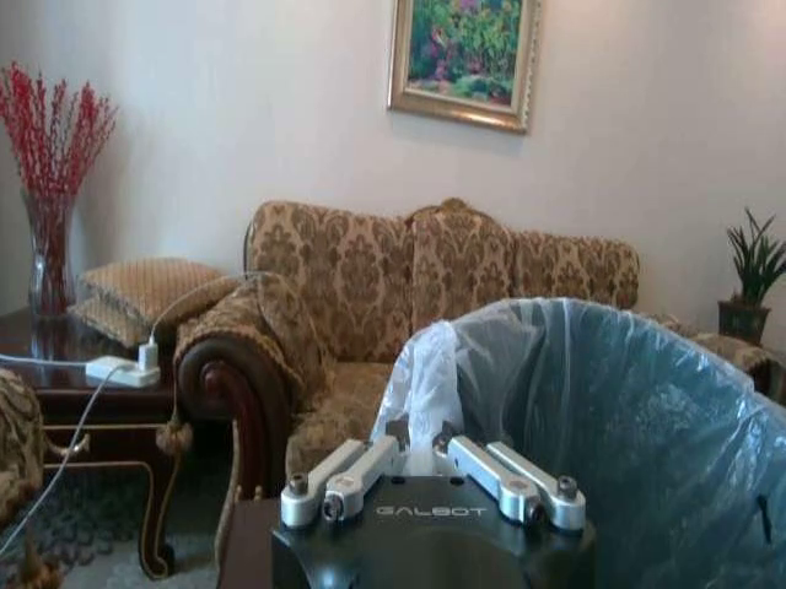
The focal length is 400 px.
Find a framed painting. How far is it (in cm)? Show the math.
Position in the image: (466, 55)
Opposite edges: (391, 60), (536, 67)
Span in pixels = sqrt((536 - 391)^2 + (67 - 60)^2) = 145 px
Physical span ≈ 79.5 cm
Distance from the camera = focal length * physical span / span in pixels = 400 * 79.5 / 145 = 219.3 cm
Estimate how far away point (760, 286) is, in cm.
237.8
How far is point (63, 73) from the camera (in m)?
1.71
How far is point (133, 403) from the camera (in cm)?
115.2
